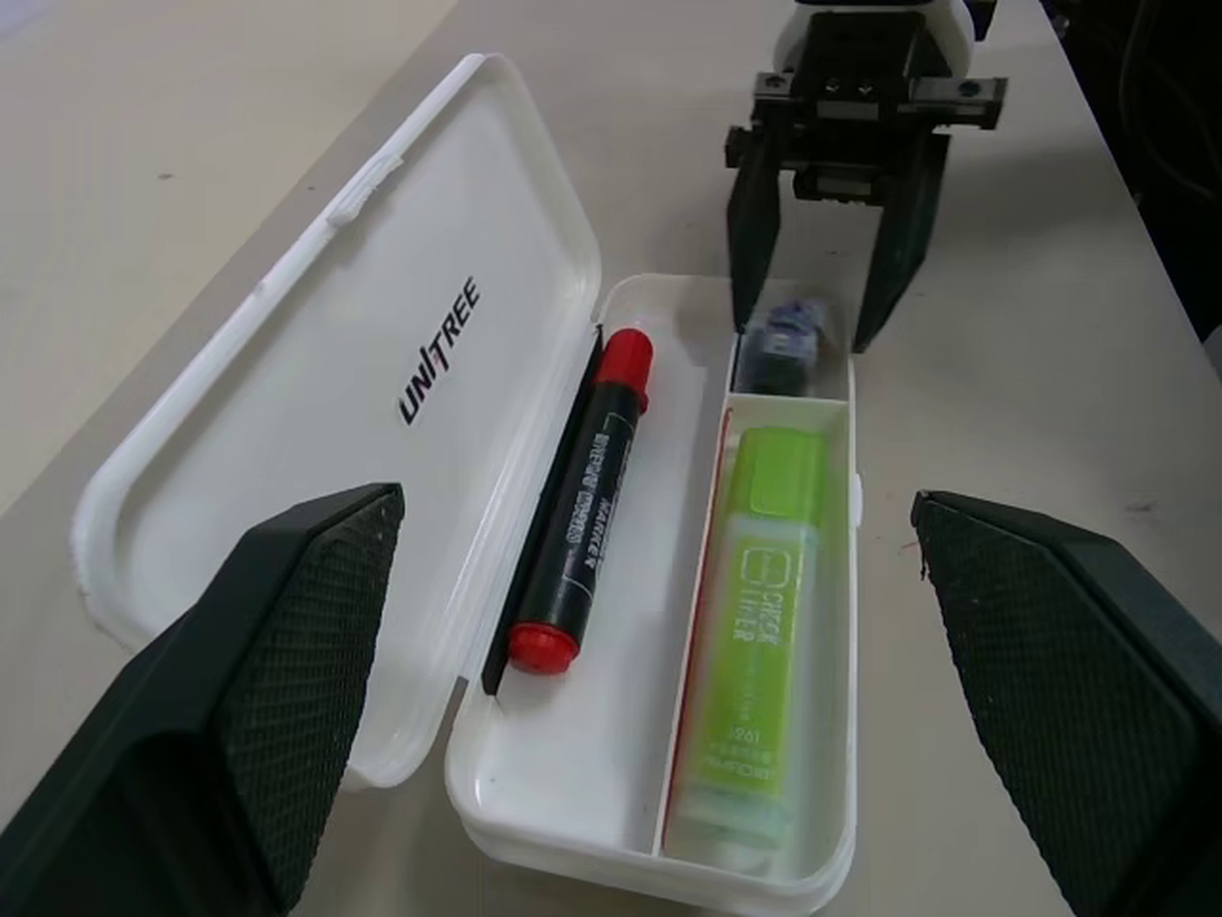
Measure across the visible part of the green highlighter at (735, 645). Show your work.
Physical size ≈ 2.2 cm
Endpoints: (695, 640), (794, 653)
Size in the image = √((794 − 695)² + (653 − 640)²) = 100 px
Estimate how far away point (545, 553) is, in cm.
18.8
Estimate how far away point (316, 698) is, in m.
0.074
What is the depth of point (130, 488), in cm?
10.8
